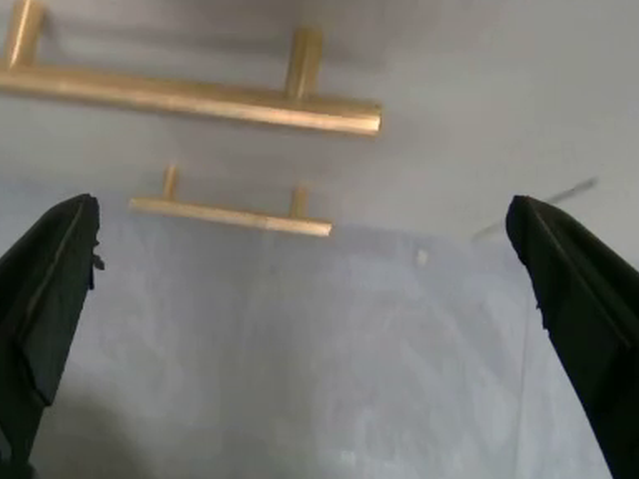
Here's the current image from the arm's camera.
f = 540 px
| the spot at 394,393 z distance from camera | 56.6 cm |
| which farther the spot at 148,431 vs the spot at 359,5 | the spot at 148,431 |
| the spot at 148,357 camera range | 56.9 cm |
| estimated depth of the spot at 521,149 | 25.7 cm |
| depth to the spot at 196,277 | 58.2 cm |
| Euclidean distance the spot at 394,393 to the spot at 359,5 | 47.2 cm |
